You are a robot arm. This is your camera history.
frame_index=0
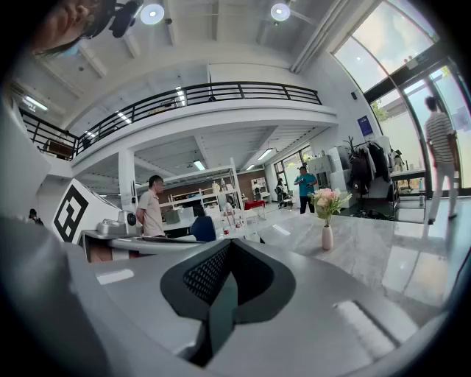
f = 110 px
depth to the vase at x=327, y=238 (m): 0.43
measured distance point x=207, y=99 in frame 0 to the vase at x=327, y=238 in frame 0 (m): 3.06
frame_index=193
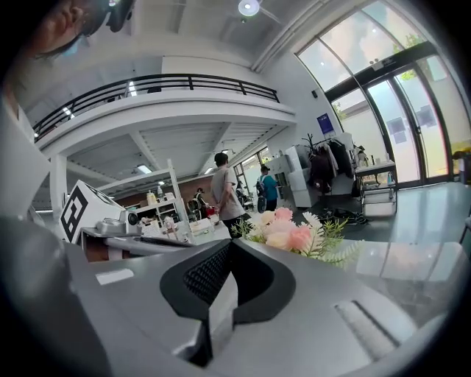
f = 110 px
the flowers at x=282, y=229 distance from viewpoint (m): 0.17
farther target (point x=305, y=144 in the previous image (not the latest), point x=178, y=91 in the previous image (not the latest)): point x=305, y=144 in the previous image (not the latest)
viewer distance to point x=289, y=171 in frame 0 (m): 4.81
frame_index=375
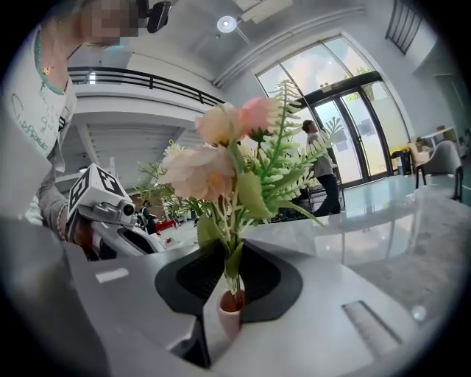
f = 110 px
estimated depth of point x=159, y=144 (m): 2.57
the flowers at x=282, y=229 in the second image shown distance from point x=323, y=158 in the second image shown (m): 2.51
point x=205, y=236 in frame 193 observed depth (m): 2.42
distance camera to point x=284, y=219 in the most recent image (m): 1.84
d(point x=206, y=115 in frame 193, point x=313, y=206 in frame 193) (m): 3.07
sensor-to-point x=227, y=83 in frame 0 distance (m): 2.13
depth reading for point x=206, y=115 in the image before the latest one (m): 1.67
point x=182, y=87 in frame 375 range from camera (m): 2.08
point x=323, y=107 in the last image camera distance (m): 2.09
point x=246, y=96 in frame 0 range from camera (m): 2.26
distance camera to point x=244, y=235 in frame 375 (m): 0.48
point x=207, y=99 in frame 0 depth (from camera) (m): 2.18
